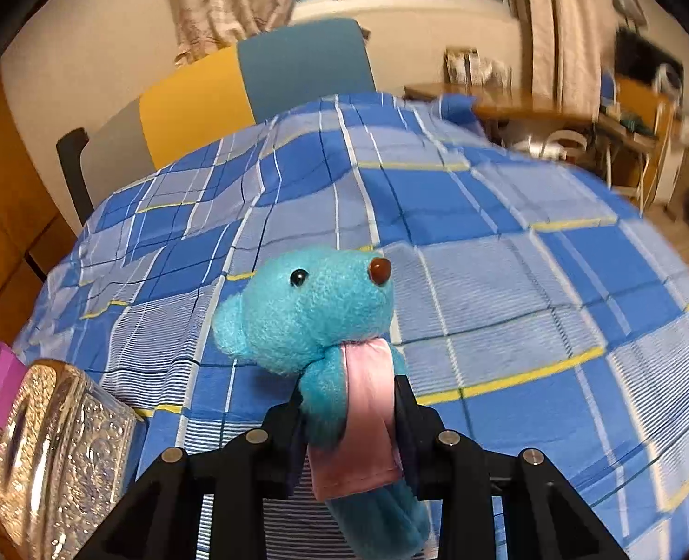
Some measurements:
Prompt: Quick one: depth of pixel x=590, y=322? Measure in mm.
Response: Its depth is about 173 mm.

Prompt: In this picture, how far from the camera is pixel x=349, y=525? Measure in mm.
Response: Looks like 84 mm.

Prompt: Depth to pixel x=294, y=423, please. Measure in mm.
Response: 83 mm from the camera.

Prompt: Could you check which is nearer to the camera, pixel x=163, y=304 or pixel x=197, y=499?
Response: Pixel x=197, y=499 is closer to the camera.

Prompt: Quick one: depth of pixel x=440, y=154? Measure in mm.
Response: Pixel x=440, y=154 sits about 399 mm away.

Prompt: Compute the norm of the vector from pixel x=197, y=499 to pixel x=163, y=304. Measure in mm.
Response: Around 304 mm, point to point.

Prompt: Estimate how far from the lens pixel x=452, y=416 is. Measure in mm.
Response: It's about 157 mm away.

